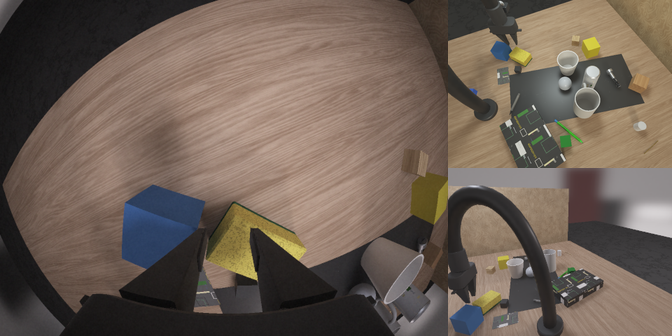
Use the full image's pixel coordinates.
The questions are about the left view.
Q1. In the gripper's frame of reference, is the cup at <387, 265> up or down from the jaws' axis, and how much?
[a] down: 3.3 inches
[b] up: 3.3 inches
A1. [a] down: 3.3 inches

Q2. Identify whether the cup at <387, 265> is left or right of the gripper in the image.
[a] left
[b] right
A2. [b] right

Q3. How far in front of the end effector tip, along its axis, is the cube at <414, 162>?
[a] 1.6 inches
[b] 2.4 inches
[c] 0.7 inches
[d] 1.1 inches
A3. [a] 1.6 inches

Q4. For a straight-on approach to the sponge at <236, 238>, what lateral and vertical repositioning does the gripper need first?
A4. Right: 0.3 inches, down: 0.7 inches.

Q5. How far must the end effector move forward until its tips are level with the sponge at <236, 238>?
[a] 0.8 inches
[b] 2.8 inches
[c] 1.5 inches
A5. [a] 0.8 inches

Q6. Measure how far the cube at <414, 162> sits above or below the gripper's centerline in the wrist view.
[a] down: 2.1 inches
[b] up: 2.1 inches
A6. [b] up: 2.1 inches

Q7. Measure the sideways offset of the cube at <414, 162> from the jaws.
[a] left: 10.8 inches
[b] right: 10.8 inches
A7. [b] right: 10.8 inches

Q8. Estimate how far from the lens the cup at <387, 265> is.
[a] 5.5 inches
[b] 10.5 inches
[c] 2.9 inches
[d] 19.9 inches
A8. [a] 5.5 inches

